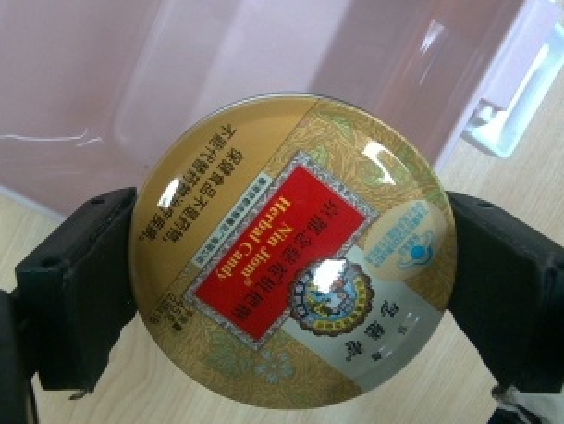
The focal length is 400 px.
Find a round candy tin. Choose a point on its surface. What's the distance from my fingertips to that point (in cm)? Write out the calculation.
Where the fingertips would meet: pixel (282, 228), depth ≈ 11.4 cm
Round candy tin: pixel (293, 226), depth ≈ 8.1 cm
Forward = object depth − fingertip depth = 8.1 − 11.4 = -3.3 cm
Right of the fingertips ≈ 0.0 cm
Down from the fingertips ≈ -0.3 cm
Total distance = √(forward² + right² + down²) = √((-3.3)² + 0.0² + (-0.3)²) = 3.3 cm
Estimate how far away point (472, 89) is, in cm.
11.8
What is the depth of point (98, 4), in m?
0.185
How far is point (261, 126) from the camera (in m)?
0.078
